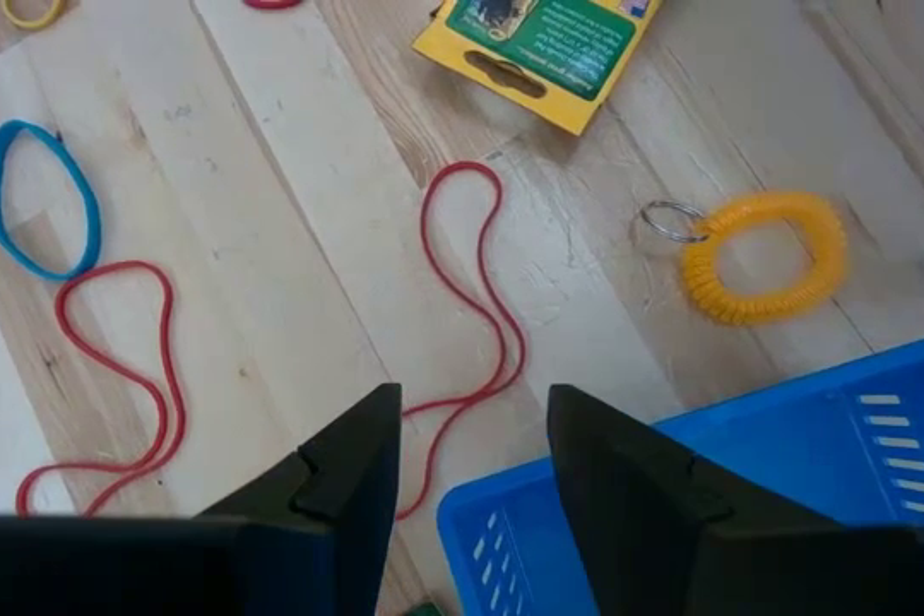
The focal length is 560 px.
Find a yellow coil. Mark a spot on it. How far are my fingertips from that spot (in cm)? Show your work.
Where the fingertips would meet: at (478, 405), depth ~ 10.9 cm
Yellow coil: at (801, 207), depth ~ 19.5 cm
Forward = object depth - fingertip depth = 19.5 - 10.9 = 8.6 cm
Right of the fingertips ~ 12.2 cm
Down from the fingertips ~ -5.5 cm
Straight-line distance = sqrt(forward**2 + right**2 + down**2) = sqrt(8.6**2 + 12.2**2 + (-5.5)**2) = 15.9 cm
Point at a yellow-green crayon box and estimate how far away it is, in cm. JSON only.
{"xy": [546, 50], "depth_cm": 20.2}
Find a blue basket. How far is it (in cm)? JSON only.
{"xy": [846, 437], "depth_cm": 18.9}
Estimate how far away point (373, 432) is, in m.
0.081
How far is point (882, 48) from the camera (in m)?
0.202
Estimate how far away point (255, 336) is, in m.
0.215
